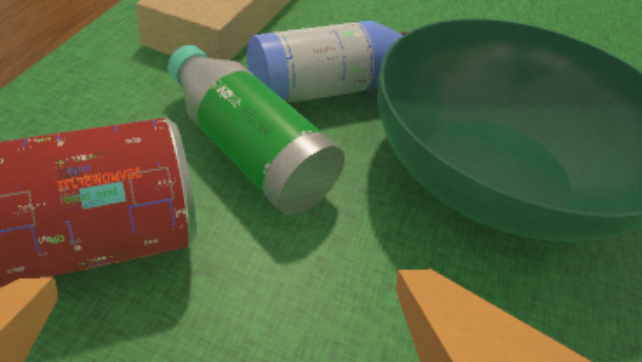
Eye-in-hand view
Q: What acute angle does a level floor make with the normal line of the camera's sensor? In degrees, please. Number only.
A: 46
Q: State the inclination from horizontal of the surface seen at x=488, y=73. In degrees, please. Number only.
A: 50
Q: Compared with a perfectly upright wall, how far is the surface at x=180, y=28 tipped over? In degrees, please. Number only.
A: 1
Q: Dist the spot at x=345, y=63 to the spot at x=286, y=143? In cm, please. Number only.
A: 11.4
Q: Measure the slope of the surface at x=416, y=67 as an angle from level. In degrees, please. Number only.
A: 61
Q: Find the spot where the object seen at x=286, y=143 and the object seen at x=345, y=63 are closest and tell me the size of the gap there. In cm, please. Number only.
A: 0.5
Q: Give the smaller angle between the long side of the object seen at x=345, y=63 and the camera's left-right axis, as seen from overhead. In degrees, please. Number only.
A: 23
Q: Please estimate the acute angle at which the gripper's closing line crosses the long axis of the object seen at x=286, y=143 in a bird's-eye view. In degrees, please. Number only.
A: 53
